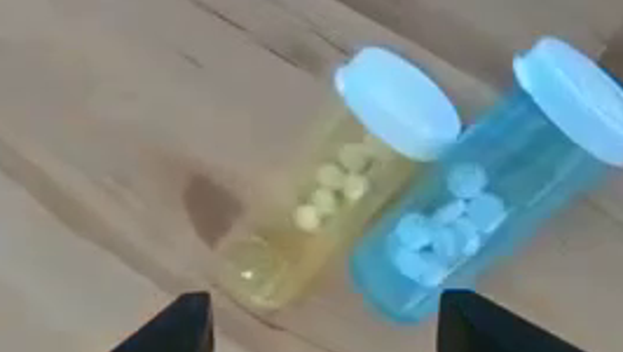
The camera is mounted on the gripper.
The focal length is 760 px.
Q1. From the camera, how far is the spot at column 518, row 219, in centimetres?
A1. Approx. 16 cm.

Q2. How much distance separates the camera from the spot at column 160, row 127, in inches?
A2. Approx. 8 in.

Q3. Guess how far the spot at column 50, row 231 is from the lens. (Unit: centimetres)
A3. Approx. 23 cm.

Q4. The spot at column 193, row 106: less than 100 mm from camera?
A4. No.

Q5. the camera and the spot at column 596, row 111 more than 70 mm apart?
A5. Yes.

